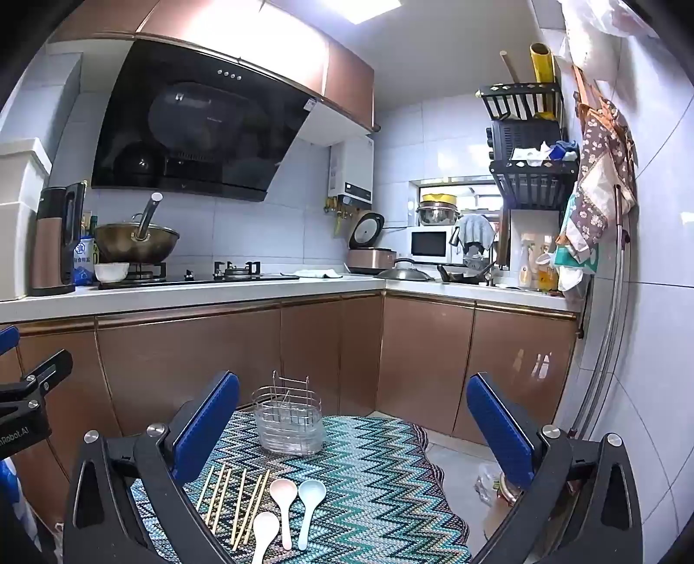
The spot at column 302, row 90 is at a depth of 0.909 m.
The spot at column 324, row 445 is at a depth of 0.536 m.
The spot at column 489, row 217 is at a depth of 1.467 m.
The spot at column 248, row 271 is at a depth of 0.988 m.
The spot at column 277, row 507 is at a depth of 0.340 m.
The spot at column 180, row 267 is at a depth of 1.029 m.
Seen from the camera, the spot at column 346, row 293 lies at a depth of 1.071 m.
